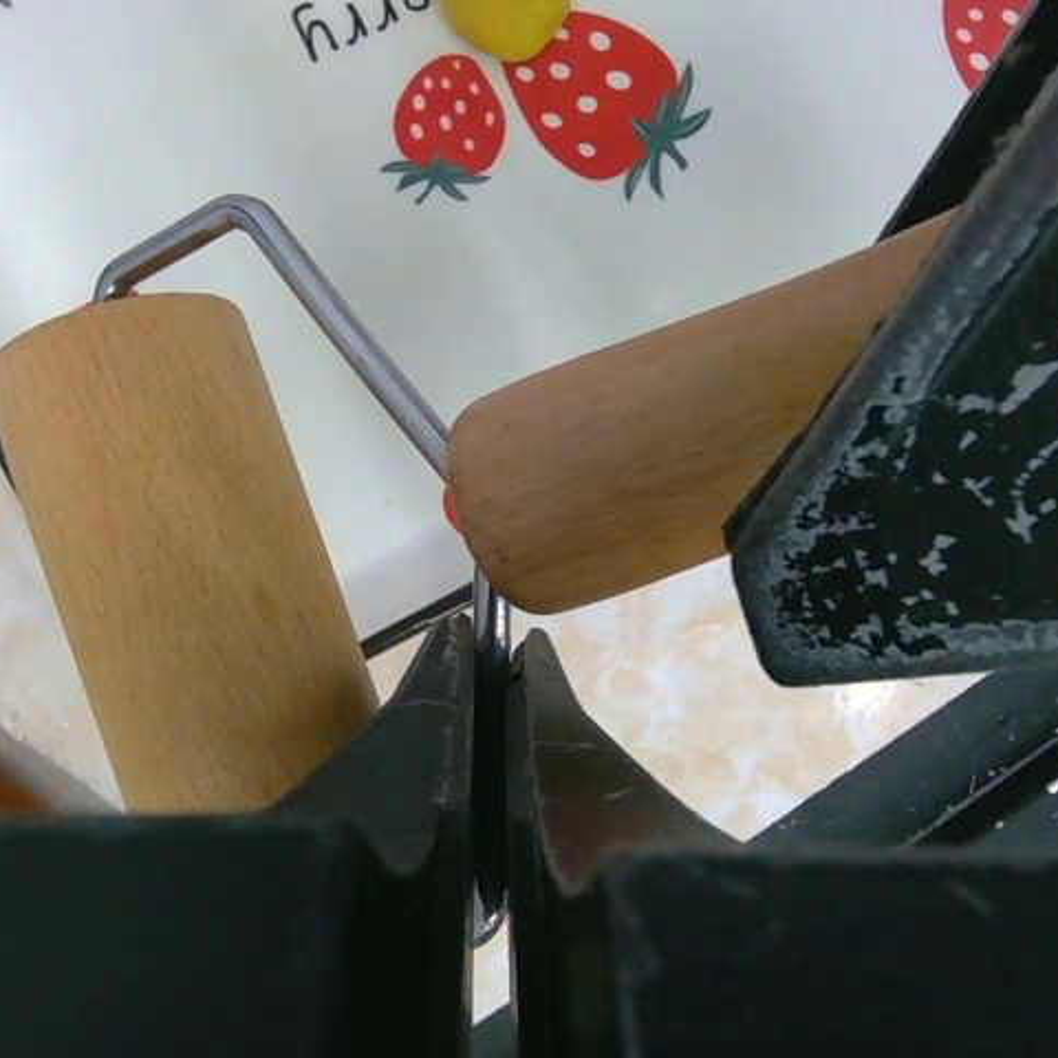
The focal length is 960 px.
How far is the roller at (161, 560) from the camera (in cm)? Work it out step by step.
Actual size ≈ 3.7 cm
Edges: (54, 598), (310, 509)
Size in pixels = √((310 − 54)² + (598 − 509)²) = 271 px
Depth = focal length × actual size ÷ size in pixels = 960 × 3.7 ÷ 271 = 13.1 cm
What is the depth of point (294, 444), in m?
0.272
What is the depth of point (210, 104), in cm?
26.7
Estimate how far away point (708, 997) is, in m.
0.030
